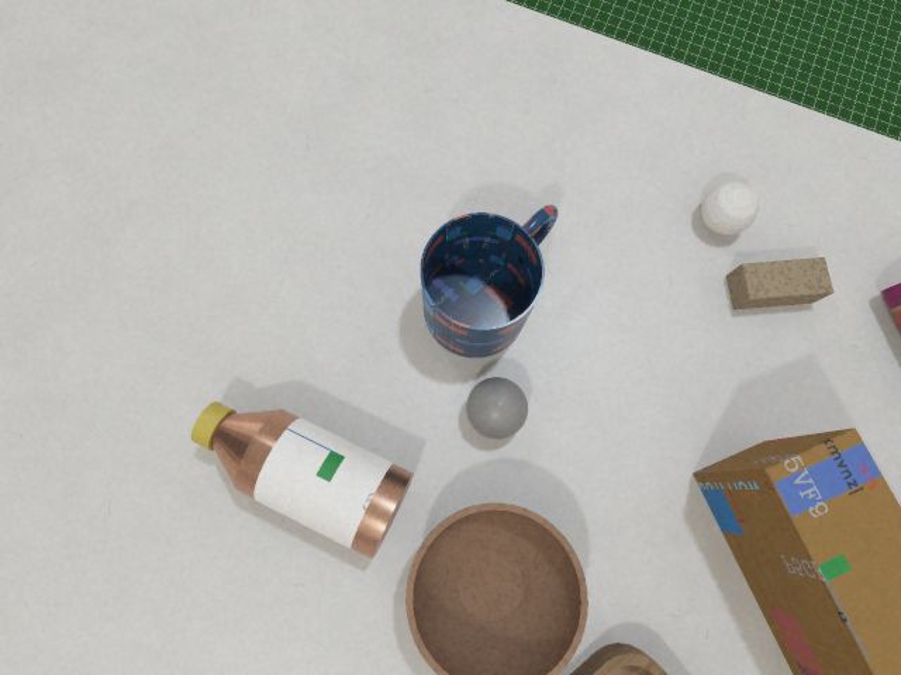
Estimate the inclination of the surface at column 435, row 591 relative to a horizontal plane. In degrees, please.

45 degrees

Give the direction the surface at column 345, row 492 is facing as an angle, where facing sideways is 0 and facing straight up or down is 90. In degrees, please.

87 degrees

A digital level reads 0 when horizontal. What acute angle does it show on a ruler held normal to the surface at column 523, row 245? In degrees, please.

0 degrees

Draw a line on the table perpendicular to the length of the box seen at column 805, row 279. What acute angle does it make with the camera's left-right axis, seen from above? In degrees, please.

80 degrees

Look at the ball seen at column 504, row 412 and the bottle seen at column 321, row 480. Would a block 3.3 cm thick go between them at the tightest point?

Yes

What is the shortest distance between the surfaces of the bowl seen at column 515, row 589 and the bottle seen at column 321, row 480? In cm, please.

2.3 cm

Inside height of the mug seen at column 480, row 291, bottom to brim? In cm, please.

7.4 cm

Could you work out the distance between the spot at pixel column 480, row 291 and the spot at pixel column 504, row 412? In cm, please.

10.2 cm

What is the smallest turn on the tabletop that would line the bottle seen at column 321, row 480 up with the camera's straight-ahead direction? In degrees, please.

69 degrees

